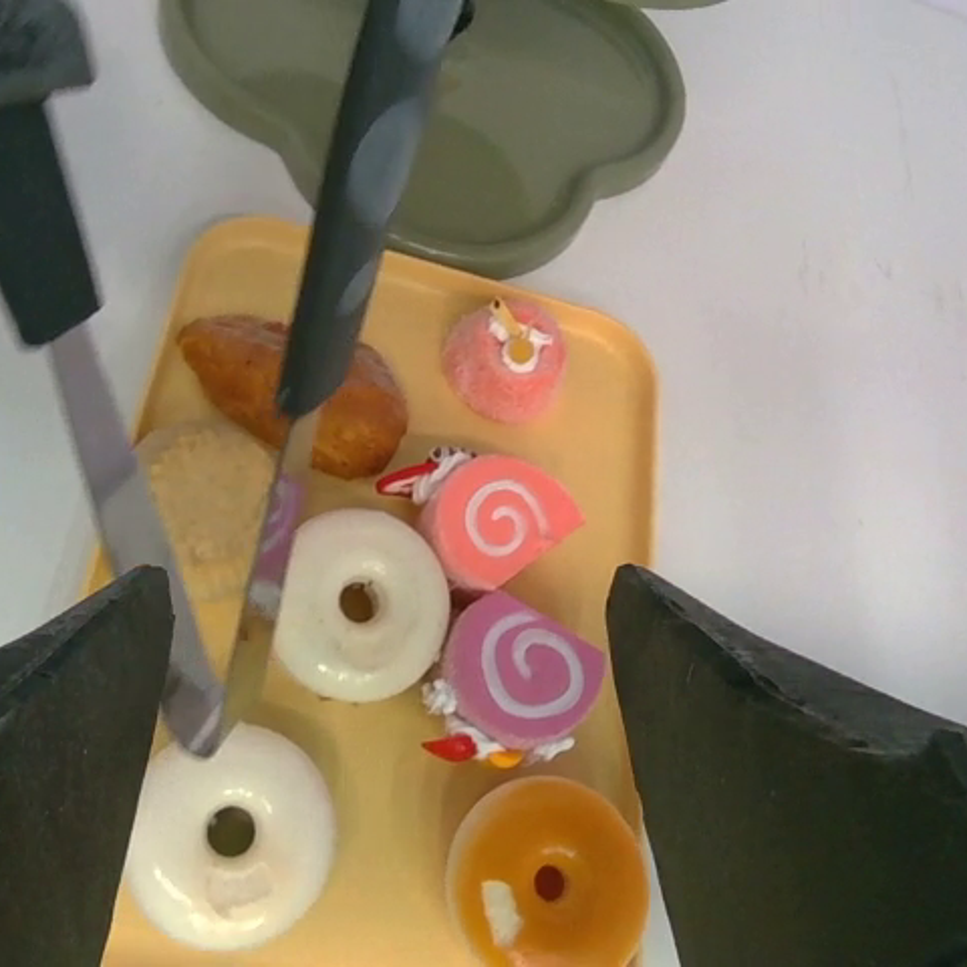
A box must be placed so both the orange donut at (544,861) and the white donut at (353,659) are to its left in the image. Which one should it sit just beside, the orange donut at (544,861) or the white donut at (353,659)? Return JSON.
=> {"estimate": "the orange donut"}
Which of the gripper's sides, left or right, faces away from the orange donut at (544,861) from the wrist camera's view? Return JSON.
=> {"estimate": "left"}
